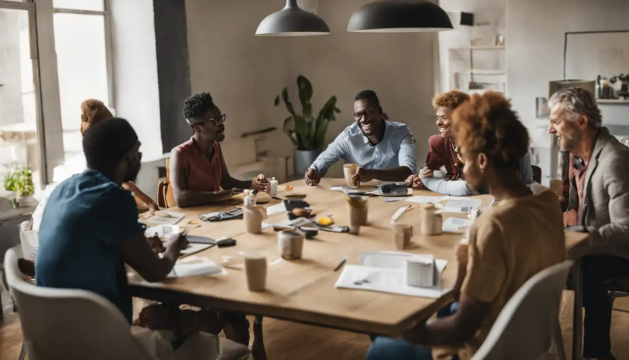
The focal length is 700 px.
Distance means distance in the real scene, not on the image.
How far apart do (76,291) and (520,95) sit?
18.8 ft

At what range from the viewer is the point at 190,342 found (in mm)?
2299

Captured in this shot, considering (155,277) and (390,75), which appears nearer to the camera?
(155,277)

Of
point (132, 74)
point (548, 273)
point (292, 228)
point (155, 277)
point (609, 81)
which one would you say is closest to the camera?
point (548, 273)

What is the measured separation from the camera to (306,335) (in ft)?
12.0

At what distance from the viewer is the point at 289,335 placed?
12.1 feet

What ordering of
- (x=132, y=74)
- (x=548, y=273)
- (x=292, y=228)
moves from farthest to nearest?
(x=132, y=74) > (x=292, y=228) > (x=548, y=273)

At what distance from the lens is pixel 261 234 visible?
2.88 metres

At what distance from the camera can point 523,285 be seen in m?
1.83

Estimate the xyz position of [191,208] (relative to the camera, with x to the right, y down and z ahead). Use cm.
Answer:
(-61, 14, 344)

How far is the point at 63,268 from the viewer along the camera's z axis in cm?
213

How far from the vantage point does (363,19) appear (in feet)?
11.3

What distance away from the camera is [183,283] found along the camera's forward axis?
2.24 m

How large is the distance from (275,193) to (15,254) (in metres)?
1.65

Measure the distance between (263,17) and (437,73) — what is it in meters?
2.11

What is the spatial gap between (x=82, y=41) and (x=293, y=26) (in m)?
1.89

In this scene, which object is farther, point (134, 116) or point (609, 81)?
point (609, 81)

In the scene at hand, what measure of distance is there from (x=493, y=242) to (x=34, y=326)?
1.28 meters

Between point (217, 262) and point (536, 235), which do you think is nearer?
point (536, 235)

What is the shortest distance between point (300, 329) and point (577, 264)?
5.02 feet

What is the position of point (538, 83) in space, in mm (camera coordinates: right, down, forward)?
(2142, -928, 6706)

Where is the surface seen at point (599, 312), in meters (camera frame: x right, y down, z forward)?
(1.21, 0.56, 2.96)

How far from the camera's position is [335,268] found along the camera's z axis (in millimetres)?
2355
